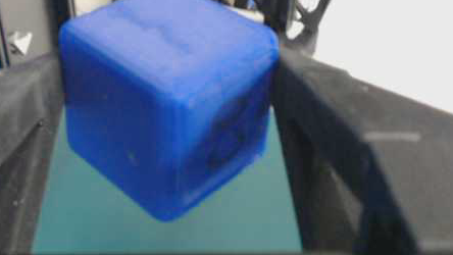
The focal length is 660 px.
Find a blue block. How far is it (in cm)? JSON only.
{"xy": [168, 72], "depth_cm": 13.4}
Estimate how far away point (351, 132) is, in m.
0.101
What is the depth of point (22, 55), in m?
0.717
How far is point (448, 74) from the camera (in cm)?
248.2
